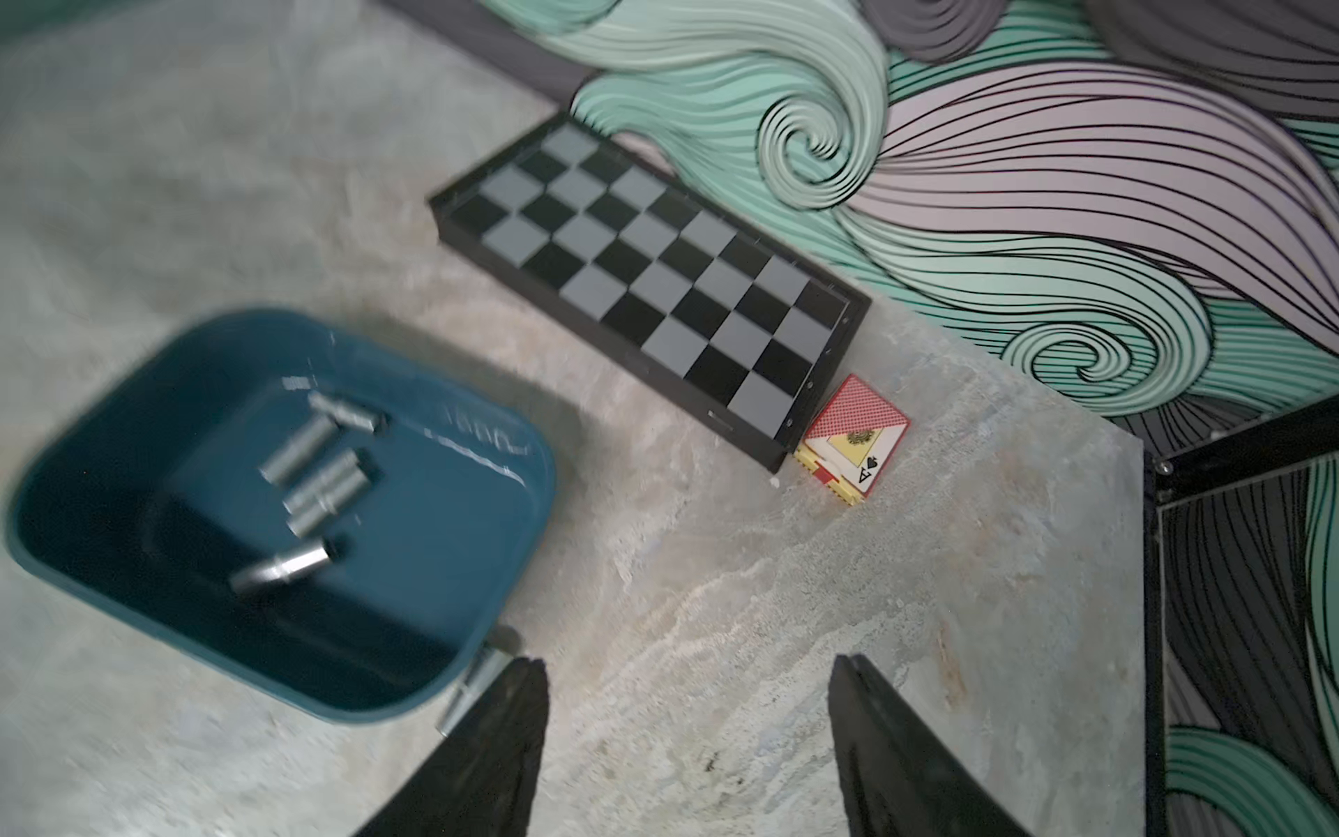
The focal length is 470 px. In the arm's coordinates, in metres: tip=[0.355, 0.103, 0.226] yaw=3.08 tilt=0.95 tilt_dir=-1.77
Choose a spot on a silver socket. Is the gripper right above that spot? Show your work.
Silver socket: at (318, 431)
Where the gripper would land: (612, 674)
Error right in the picture ~ -0.208 m
Error up in the picture ~ 0.133 m
Picture right, in the arm's axes = (cos(yaw), sin(yaw)) = (cos(3.08), sin(3.08)) = (-0.998, 0.062)
Picture up, in the arm's axes = (-sin(yaw), cos(yaw)) = (-0.062, -0.998)
Move = error right * picture right + error up * picture up = -0.208 * (-0.998, 0.062) + 0.133 * (-0.062, -0.998) = (0.199, -0.146) m
Goal = tip + move = (0.355, 0.103) + (0.199, -0.146) = (0.554, -0.043) m
Distance to move = sqrt(0.199**2 + (-0.146)**2) = 0.247 m
Lined up (within 0.02 m)? 0.247 >= 0.02, so no
